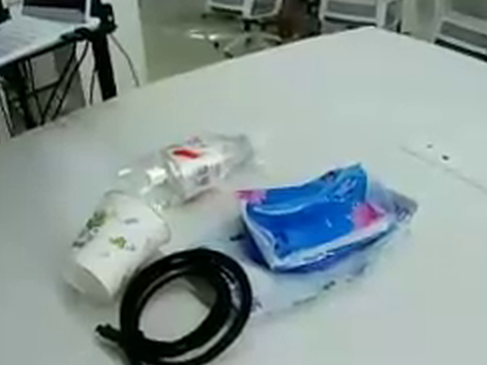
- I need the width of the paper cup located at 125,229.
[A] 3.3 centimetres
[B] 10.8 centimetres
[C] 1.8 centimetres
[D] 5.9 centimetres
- [D]
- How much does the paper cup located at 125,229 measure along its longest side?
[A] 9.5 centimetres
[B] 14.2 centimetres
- [A]
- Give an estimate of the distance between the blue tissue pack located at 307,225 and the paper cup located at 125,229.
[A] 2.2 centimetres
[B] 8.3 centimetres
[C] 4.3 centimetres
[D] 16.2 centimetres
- [D]
